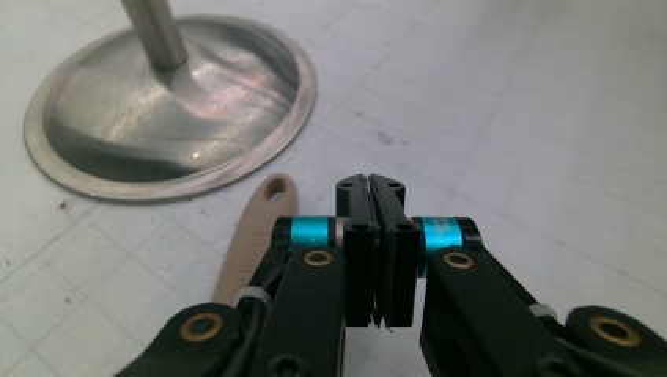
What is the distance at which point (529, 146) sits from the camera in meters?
0.17

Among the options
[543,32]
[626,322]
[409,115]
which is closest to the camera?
[626,322]

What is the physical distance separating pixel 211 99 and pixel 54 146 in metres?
0.07

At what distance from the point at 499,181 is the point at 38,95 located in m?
0.23

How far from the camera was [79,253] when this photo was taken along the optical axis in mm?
129

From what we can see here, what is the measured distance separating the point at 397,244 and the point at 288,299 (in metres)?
0.03

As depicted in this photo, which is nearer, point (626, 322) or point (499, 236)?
point (626, 322)

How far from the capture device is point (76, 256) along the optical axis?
0.13 m

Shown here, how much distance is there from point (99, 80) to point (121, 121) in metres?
0.04

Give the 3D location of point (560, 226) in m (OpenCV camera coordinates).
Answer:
(0.099, 0.017, 0.147)

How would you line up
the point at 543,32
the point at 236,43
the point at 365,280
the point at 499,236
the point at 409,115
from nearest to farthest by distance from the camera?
the point at 365,280 < the point at 499,236 < the point at 409,115 < the point at 236,43 < the point at 543,32

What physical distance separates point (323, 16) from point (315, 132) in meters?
0.12

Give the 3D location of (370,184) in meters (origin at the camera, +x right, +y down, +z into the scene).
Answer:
(0.011, -0.001, 0.100)

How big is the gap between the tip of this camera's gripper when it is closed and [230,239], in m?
0.06

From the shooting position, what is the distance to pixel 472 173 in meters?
0.16

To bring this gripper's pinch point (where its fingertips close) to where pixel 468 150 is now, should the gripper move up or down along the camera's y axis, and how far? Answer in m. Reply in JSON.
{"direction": "up", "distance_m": 0.025}

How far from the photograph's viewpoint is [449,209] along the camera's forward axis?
5.86 inches

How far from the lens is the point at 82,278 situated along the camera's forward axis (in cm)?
12.4

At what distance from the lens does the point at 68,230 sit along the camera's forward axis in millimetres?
135

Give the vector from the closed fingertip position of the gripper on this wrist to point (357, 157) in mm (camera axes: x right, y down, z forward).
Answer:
(2, -21, 50)

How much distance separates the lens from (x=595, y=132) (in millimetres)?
182

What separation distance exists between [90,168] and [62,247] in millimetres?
35

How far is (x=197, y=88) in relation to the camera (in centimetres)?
17.7

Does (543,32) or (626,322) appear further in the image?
(543,32)

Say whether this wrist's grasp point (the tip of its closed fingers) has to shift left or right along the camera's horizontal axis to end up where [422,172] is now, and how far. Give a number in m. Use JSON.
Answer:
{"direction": "right", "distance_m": 0.031}

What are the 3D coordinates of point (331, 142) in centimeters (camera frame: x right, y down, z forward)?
(0.0, -2.2, 16.7)
